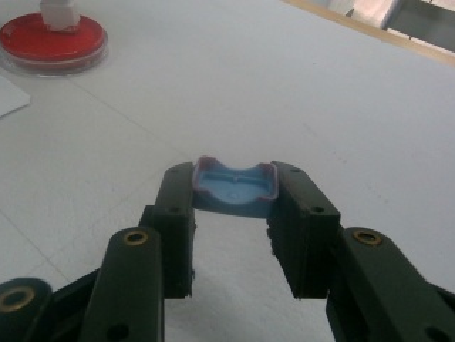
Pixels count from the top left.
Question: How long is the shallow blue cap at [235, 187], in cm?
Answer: 2.2 cm

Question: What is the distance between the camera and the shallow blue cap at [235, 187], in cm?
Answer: 8.4 cm

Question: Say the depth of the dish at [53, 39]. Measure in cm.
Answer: 23.5 cm

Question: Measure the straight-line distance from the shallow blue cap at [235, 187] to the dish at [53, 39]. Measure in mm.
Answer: 222 mm

